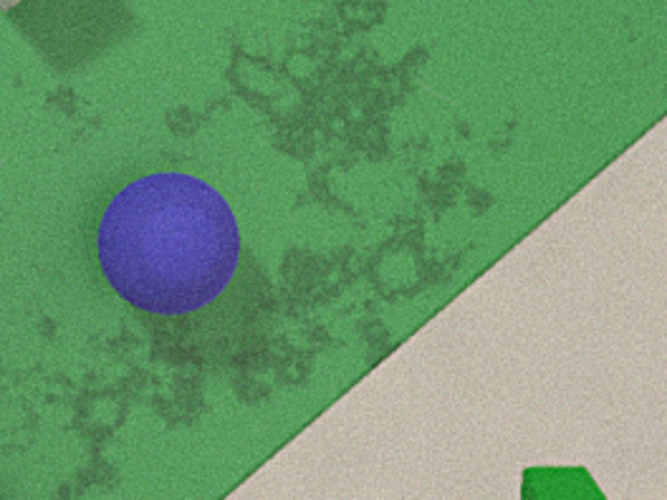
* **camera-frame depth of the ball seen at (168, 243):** 373 mm.
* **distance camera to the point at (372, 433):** 1065 mm.
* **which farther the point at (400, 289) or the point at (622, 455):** The point at (622, 455).
